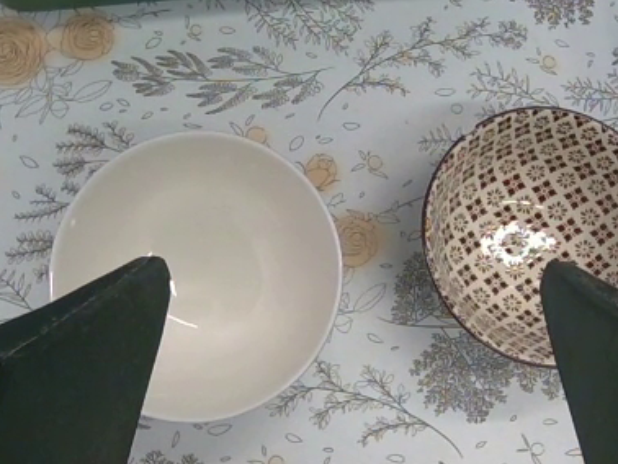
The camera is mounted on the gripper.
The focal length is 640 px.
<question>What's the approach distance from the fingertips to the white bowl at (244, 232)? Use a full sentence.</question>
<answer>The approach depth from the fingertips to the white bowl at (244, 232) is about 111 mm.</answer>
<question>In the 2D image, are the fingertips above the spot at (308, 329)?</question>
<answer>Yes.</answer>
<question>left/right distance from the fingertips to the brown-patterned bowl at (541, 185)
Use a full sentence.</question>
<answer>The lateral shift required before the jaws line up with the brown-patterned bowl at (541, 185) is 94 mm to the right.</answer>
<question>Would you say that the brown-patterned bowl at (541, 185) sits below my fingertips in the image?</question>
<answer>No.</answer>
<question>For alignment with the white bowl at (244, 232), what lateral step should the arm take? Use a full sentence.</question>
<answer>Seen from the wrist camera, the white bowl at (244, 232) is offset from the fingertips by 57 mm to the left.</answer>
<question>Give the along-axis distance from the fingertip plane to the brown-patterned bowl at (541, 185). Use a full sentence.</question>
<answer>Measured along the approach axis, the fingertips are short of the brown-patterned bowl at (541, 185) by 135 mm.</answer>
